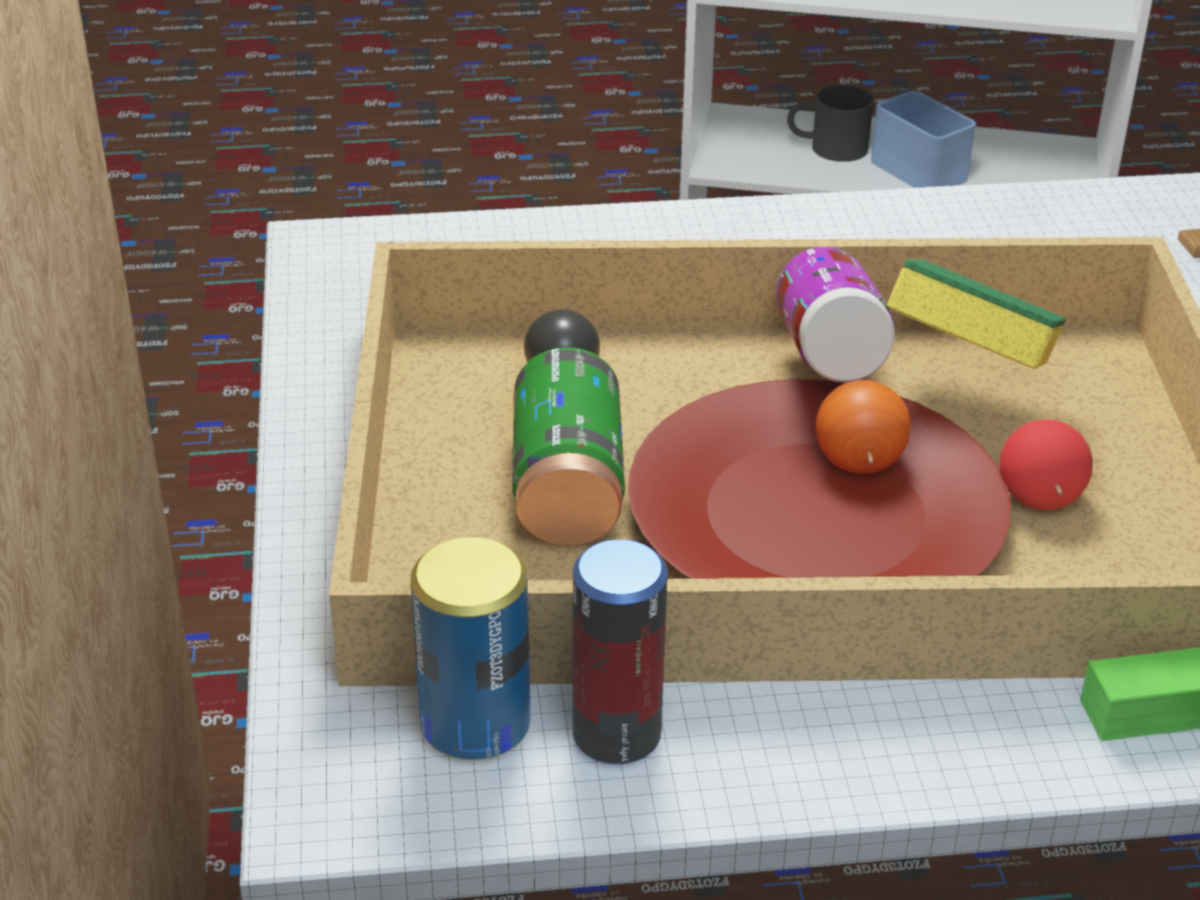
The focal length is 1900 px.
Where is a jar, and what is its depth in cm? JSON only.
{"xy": [835, 314], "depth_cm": 129.8}
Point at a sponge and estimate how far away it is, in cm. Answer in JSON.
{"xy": [976, 313], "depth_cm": 130.8}
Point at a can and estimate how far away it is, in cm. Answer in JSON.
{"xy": [618, 651], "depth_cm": 105.5}
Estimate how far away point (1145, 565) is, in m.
1.26
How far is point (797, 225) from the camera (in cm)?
160.7
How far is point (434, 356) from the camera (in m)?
1.44
